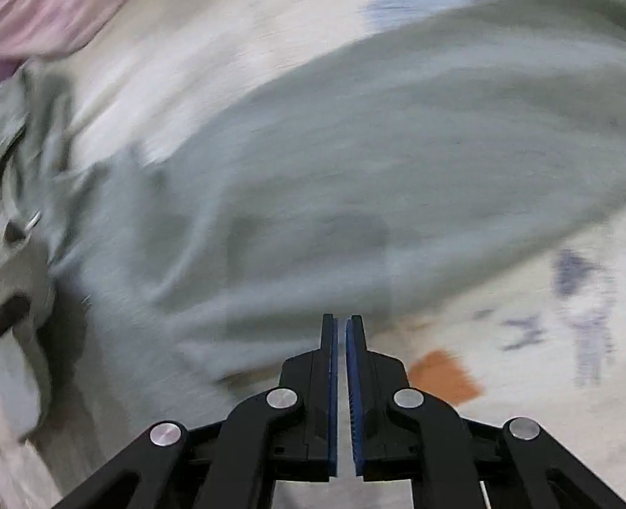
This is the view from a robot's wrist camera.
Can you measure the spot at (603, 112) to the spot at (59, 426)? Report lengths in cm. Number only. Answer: 69.3
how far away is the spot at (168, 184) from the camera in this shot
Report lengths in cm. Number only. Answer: 32.5
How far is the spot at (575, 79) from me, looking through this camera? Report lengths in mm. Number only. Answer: 198
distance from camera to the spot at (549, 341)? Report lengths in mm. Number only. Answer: 212
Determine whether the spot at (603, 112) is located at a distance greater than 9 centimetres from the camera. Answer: Yes.
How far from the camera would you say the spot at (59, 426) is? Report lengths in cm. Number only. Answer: 39.5
